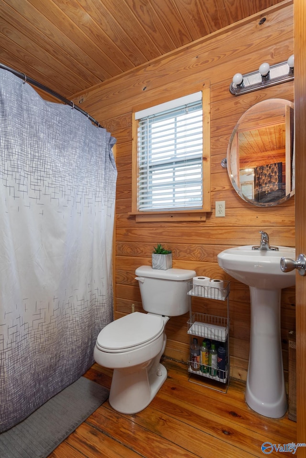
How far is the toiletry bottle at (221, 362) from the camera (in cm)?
142.5
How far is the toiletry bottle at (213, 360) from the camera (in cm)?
146.3
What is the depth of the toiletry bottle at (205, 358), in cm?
150.5
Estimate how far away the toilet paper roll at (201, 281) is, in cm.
146.7
